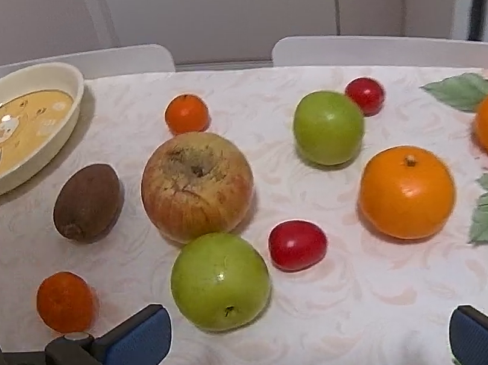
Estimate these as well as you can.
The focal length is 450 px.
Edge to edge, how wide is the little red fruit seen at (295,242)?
Measured across, the little red fruit seen at (295,242) comes to 3.5 cm.
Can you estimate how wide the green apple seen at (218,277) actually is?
The width of the green apple seen at (218,277) is 5.4 cm.
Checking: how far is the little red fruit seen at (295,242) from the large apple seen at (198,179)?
Between the little red fruit seen at (295,242) and the large apple seen at (198,179), the distance is 6.8 cm.
